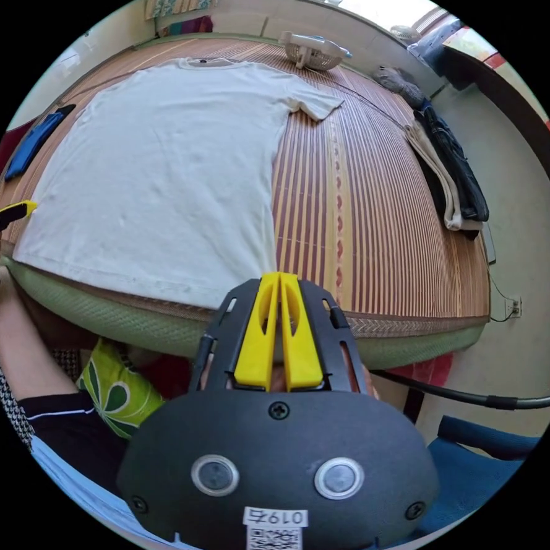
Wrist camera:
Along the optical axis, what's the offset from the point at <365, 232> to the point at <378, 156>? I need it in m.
0.060 metres.
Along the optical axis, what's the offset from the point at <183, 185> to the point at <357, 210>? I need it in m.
0.064 metres.
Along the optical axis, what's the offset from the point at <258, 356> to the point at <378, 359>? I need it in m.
0.210 metres.
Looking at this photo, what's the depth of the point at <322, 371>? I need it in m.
0.060 metres.
